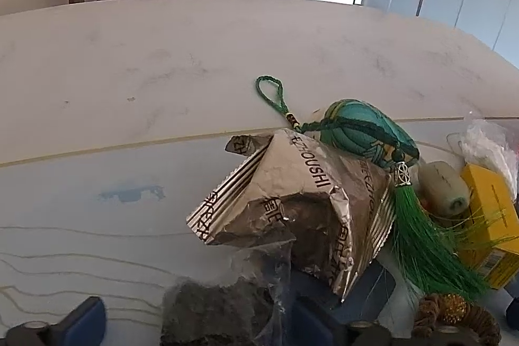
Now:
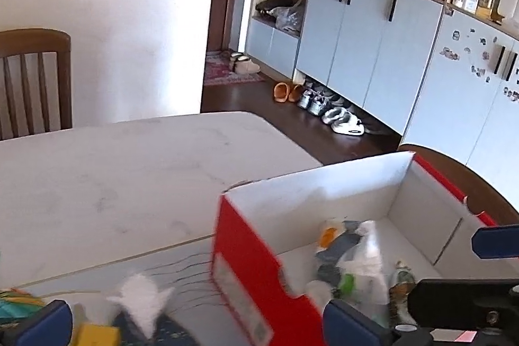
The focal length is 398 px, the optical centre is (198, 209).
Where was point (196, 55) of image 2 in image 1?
out of view
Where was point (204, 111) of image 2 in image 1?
hidden
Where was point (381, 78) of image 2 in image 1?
[503, 47]
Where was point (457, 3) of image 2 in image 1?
out of view
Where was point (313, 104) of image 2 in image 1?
hidden
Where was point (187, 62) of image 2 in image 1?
out of view
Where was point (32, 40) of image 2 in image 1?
out of view
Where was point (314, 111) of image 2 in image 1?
hidden
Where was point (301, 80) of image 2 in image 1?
hidden
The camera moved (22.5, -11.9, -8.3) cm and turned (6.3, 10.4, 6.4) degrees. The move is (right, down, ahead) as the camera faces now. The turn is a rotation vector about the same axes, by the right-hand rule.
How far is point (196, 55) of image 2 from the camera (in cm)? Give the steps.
Same point in image 1: out of view, so can't triangulate
Depth ≈ 140.1 cm
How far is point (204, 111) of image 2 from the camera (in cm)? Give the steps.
Same point in image 1: hidden, so can't triangulate
Depth ≈ 243.2 cm
